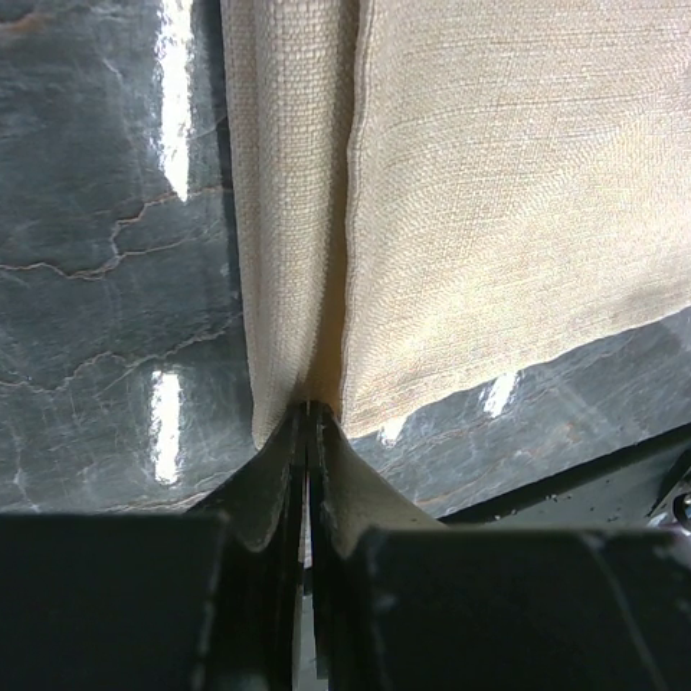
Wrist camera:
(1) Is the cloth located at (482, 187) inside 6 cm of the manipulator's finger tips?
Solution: Nope
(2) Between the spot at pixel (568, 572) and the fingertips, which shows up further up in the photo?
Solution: The fingertips
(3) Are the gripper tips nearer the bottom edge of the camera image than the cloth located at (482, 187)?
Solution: Yep
